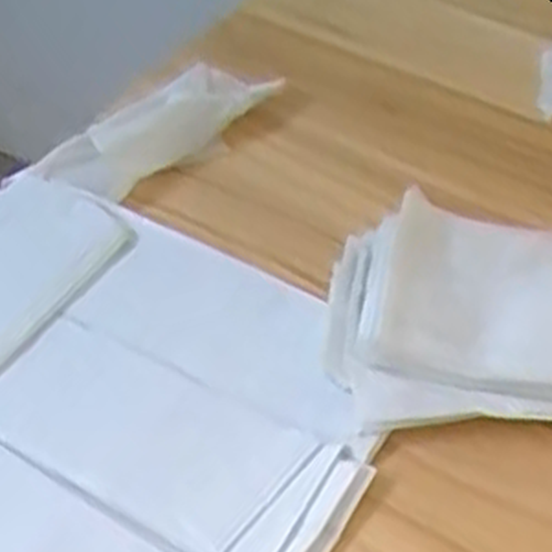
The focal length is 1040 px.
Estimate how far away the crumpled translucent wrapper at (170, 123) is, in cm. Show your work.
Edge pixels: (24, 170), (284, 82)
Real size ~ 17.7 cm
Apparent size = sqrt((284 - 24)**2 + (170 - 82)**2) = 274 px
Depth = focal length * real size / apparent size = 1040 * 17.7 / 274 = 67.2 cm
